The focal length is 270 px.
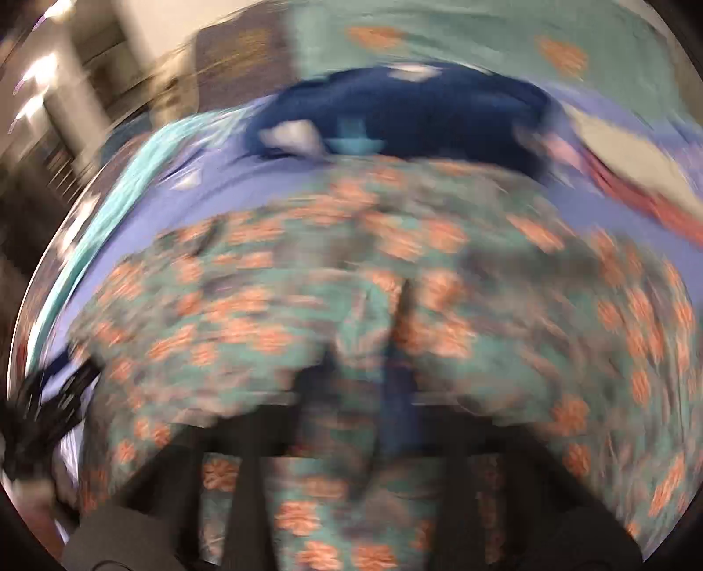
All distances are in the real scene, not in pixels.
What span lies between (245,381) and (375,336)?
68 millimetres

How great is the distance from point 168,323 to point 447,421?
0.581ft

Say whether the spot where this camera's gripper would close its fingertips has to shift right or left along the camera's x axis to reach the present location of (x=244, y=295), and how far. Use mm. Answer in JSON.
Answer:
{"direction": "left", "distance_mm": 64}

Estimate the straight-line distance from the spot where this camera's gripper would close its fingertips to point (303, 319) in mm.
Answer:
30

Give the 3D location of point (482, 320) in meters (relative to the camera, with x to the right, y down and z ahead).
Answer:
(0.058, 0.019, 0.109)

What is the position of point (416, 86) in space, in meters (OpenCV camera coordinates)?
(0.049, -0.146, 0.162)

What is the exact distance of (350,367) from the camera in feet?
0.40

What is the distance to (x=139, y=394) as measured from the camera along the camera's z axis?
0.12 metres

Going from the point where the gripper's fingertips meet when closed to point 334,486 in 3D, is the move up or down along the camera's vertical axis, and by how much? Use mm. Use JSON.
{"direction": "down", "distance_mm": 54}

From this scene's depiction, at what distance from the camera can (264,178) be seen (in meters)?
0.28

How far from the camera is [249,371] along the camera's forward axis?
0.400ft

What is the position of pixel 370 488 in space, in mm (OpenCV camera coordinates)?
(8, 89, 89)

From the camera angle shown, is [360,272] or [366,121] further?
[366,121]

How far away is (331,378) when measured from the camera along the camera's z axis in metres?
0.12

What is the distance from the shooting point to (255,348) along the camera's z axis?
0.13 meters

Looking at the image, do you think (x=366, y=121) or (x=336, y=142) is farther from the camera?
(x=336, y=142)

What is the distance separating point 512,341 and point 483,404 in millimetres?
31

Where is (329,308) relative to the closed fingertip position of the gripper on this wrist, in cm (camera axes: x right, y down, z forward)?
(-1.2, -2.2, 0.2)

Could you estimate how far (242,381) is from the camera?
119 mm

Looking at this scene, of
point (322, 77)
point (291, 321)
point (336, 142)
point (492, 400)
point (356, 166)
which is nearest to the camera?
point (492, 400)

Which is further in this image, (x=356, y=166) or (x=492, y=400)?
(x=356, y=166)

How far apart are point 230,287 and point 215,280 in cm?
1.9

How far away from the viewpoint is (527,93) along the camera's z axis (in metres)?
0.18

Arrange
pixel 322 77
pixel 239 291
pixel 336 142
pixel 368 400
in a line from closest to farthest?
pixel 368 400 → pixel 239 291 → pixel 336 142 → pixel 322 77

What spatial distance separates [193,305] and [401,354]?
137mm

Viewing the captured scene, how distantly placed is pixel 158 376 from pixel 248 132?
30.4 cm

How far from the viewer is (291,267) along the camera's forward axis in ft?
0.49
